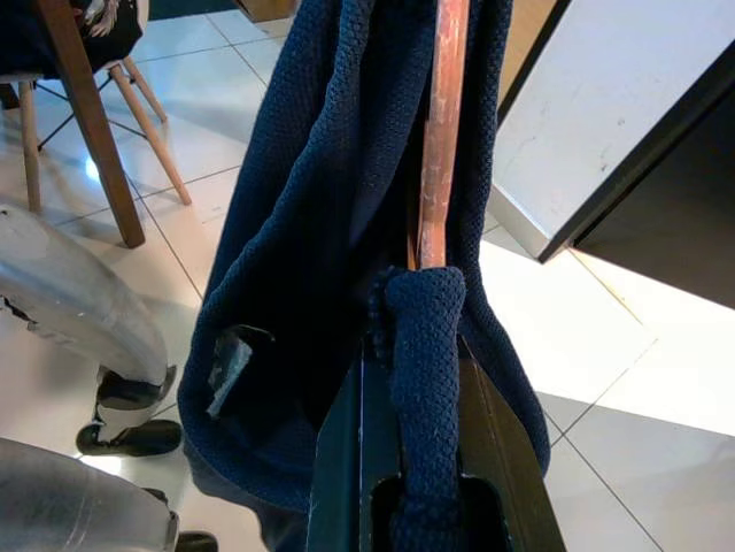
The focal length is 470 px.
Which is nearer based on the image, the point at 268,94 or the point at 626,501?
the point at 268,94

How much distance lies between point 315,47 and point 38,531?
449 mm

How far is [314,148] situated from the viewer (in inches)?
3.75

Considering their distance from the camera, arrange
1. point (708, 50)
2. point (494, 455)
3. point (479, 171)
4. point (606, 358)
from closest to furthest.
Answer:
1. point (494, 455)
2. point (479, 171)
3. point (708, 50)
4. point (606, 358)

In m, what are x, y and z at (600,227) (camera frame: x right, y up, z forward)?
(0.619, 0.101, 1.230)

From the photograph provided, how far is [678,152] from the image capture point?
101.4 cm

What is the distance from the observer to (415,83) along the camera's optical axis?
3.49 inches

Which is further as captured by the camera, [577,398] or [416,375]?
[577,398]

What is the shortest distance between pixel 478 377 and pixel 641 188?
122.4cm

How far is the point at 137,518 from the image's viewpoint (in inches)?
18.58

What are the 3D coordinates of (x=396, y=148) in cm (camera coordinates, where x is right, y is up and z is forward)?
(0.6, 2.5, 9.8)

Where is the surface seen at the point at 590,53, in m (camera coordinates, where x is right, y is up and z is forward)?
(0.479, 0.453, 0.991)

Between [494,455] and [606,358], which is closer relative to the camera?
[494,455]

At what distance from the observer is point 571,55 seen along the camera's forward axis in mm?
1024

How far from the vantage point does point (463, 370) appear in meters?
0.080

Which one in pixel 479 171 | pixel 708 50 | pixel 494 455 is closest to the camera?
pixel 494 455

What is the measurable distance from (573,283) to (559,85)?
533 millimetres

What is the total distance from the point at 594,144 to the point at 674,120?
0.159 metres

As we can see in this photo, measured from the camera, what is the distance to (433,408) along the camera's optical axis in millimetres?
69

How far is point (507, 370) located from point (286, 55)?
84 millimetres

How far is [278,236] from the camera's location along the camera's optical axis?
0.097 m

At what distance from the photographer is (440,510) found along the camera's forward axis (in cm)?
6.2

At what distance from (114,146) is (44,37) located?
21.9 cm
